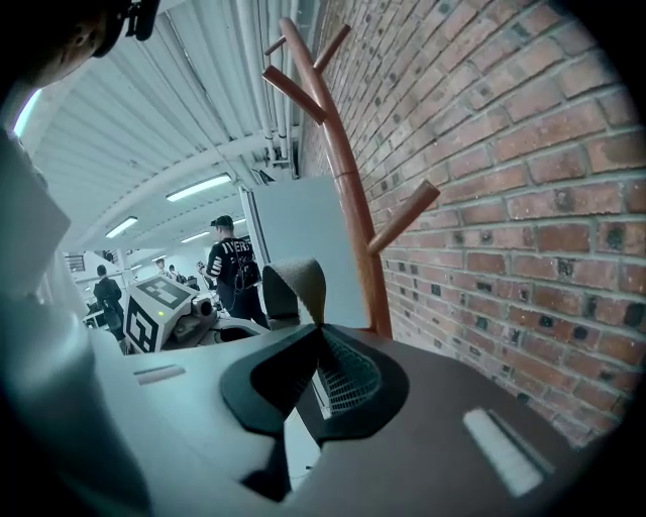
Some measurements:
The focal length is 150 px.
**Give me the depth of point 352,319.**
83.7 centimeters

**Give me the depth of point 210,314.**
15.9 centimeters

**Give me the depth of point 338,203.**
76.8 centimeters

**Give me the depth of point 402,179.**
46.5 centimeters

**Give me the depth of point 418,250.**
49.6 centimeters

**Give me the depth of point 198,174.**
209.0 centimeters

